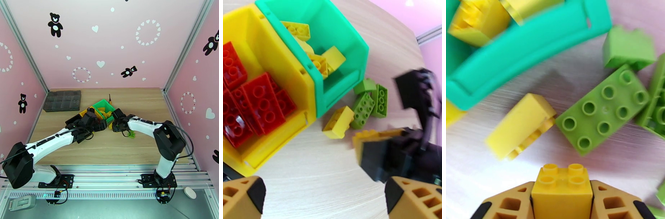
teleop check: sideways distance from claw to the yellow bin near [261, 46] in centimeters? Answer in a sentence.
=> Compared with the fingertips, the yellow bin near [261, 46] sits off to the side by 8.3 centimetres left.
depth from camera for the green bin near [337, 90]
I need it in centimeters. Answer in a sentence.
=> The green bin near [337, 90] lies at roughly 21.4 centimetres from the camera.
what depth is the yellow bin near [261, 46] at
I need it in centimeters. Answer in a sentence.
=> In camera coordinates, the yellow bin near [261, 46] has a depth of 17.1 centimetres.
How far must I translate sideways so my jaws align with the green bin near [337, 90] in centimeters? Answer in a sentence.
=> For the fingers to line up with the green bin near [337, 90], the hand should shift 1.7 centimetres right.
How far above or below the gripper's pointing line does the yellow bin near [261, 46] sit in the in-hand camera in centimeters? Answer in a sentence.
=> For the arm to point straight at the yellow bin near [261, 46], its up/down shift in the gripper's own frame is 8.1 centimetres up.
In the gripper frame, how far must I translate up or down so I'm aligned with the green bin near [337, 90] in centimeters? Answer in a sentence.
=> In the gripper frame, the vertical correction needed to align with the green bin near [337, 90] is 1.3 centimetres up.
